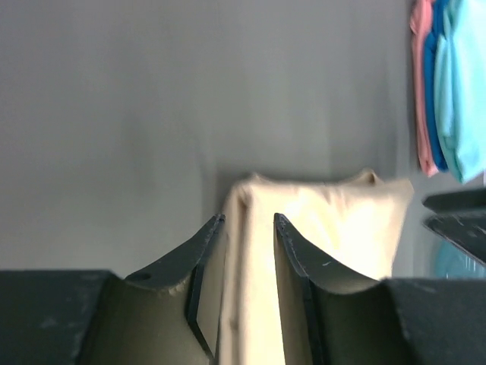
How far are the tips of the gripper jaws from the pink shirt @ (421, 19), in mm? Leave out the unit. 356
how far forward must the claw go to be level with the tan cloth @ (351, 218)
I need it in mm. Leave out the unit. 69
